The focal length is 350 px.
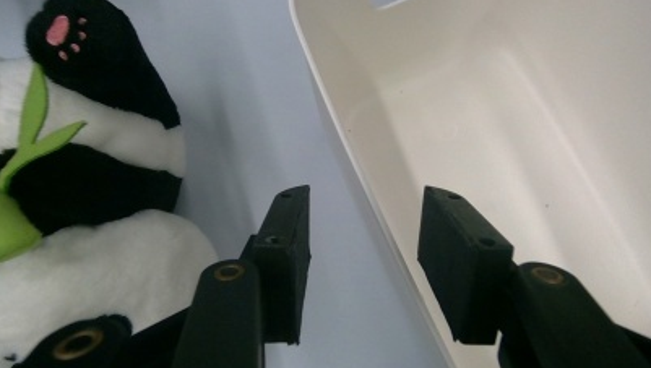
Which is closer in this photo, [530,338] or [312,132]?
[530,338]

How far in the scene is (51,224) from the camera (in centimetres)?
16.6

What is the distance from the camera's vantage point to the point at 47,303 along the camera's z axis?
0.486 feet

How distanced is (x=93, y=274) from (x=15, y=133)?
77 millimetres

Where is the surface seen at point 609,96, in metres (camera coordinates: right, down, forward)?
(0.187, -0.058, 0.228)

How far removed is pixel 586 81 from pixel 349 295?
0.719 ft

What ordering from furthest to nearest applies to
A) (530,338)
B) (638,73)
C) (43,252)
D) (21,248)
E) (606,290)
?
(606,290) > (638,73) > (43,252) > (21,248) > (530,338)

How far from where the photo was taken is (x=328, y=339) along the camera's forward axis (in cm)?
24.4

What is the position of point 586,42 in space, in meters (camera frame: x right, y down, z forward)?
(0.170, -0.092, 0.226)

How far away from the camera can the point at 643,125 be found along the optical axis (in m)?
0.22

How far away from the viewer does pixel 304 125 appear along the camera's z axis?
0.27 m

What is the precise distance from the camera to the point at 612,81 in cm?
22.2

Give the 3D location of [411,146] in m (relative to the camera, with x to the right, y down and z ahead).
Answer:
(0.064, -0.028, 0.262)

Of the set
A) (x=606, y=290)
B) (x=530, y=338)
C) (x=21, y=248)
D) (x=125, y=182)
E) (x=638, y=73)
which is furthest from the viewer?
(x=606, y=290)

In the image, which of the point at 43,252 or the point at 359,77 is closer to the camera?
the point at 43,252

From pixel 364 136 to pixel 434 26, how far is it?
89 millimetres

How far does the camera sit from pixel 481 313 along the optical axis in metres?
0.07

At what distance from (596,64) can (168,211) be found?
0.29m

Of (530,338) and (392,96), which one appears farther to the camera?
(392,96)

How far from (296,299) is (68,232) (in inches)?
5.84

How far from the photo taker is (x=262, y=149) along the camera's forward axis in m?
0.27

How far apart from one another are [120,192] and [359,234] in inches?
6.04

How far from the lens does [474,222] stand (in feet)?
0.26
